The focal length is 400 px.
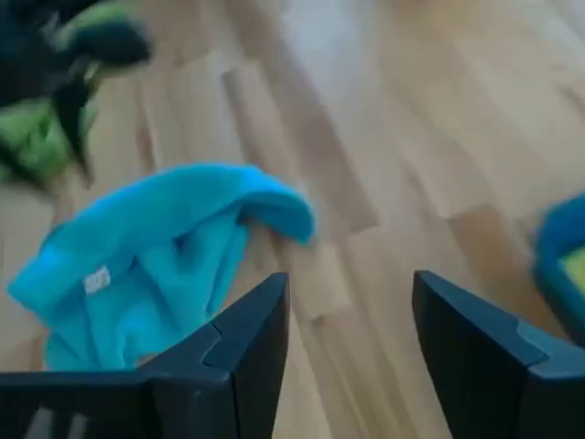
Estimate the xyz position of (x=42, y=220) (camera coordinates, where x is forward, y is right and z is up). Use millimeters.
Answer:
(414, -255, -1)

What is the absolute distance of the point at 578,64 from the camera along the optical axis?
0.320 m

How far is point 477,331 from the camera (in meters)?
0.070

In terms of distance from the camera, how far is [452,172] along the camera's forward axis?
31.2cm

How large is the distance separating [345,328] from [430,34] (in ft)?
0.955

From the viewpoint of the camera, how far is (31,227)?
414 mm

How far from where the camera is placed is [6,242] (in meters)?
0.415

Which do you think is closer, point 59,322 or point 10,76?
point 10,76

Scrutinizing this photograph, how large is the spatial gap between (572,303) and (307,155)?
0.230m

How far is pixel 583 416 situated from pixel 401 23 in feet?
1.373

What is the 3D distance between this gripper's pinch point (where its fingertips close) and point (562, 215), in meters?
0.170

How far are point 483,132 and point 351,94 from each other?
12.4 centimetres

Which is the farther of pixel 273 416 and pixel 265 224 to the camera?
pixel 265 224

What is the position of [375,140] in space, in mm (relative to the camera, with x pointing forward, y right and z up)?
(345, 74, 69)

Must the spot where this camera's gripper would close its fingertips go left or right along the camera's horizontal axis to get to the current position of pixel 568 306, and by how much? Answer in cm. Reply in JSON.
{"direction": "right", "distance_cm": 14.4}

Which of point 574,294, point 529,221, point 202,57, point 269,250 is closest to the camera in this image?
point 574,294

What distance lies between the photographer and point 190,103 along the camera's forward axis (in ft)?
1.402

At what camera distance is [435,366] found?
89 millimetres

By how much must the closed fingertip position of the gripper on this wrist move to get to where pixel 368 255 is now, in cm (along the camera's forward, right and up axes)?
(19.5, 4.3, -0.9)

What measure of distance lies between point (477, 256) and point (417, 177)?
0.261ft

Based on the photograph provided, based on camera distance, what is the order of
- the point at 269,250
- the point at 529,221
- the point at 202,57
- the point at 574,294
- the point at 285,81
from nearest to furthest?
the point at 574,294
the point at 529,221
the point at 269,250
the point at 285,81
the point at 202,57

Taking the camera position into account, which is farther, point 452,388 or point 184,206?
point 184,206

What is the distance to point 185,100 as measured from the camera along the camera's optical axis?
0.431 m

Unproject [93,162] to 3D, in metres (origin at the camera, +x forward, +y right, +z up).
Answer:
(0.430, -0.211, 0.060)

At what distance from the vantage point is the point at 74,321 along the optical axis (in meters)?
0.334

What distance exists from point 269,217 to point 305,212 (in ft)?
0.116

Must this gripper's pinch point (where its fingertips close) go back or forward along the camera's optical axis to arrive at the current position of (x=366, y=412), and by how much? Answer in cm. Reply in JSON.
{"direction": "forward", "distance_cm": 15.1}
